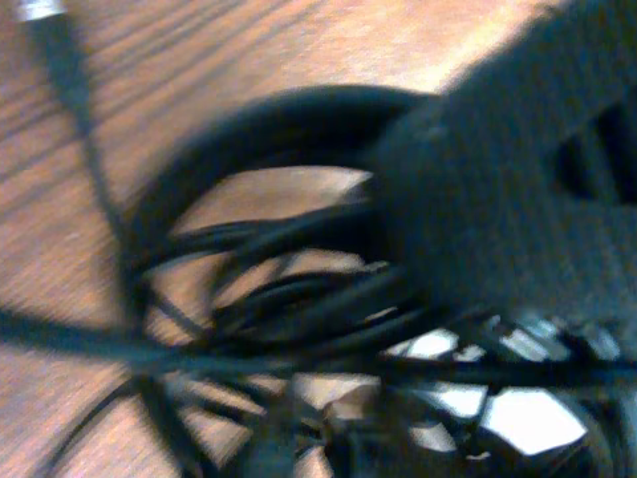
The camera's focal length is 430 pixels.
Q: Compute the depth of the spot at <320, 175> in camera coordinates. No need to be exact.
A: 8in
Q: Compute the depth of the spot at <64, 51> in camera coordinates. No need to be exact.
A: 7in
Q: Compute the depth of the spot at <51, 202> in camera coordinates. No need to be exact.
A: 6in
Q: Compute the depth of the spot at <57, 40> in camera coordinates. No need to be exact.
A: 7in
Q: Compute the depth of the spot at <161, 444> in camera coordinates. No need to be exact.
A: 6in
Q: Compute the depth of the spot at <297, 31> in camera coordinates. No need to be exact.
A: 8in
